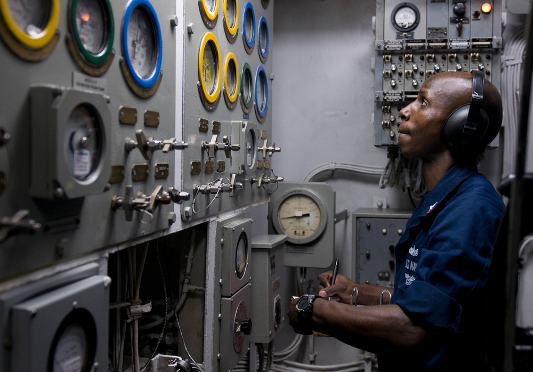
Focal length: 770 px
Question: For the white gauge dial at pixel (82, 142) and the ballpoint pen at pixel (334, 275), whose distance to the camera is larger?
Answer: The more distant is the ballpoint pen.

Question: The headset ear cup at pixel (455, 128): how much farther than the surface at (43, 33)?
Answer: by 46 centimetres

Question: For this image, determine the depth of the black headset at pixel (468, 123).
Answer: Approximately 165 centimetres.

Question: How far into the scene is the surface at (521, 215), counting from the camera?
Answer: 101 centimetres, roughly.

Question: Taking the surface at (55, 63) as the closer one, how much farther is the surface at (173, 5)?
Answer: Looks like 38 centimetres.

